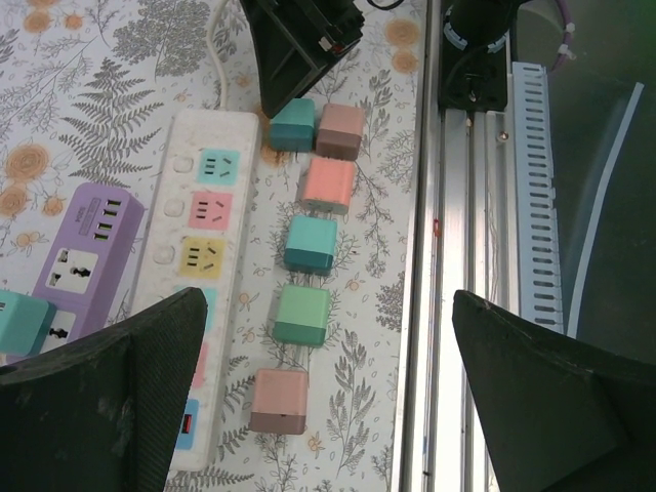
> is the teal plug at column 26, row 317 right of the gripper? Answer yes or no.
No
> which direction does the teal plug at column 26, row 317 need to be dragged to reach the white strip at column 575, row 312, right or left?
Right
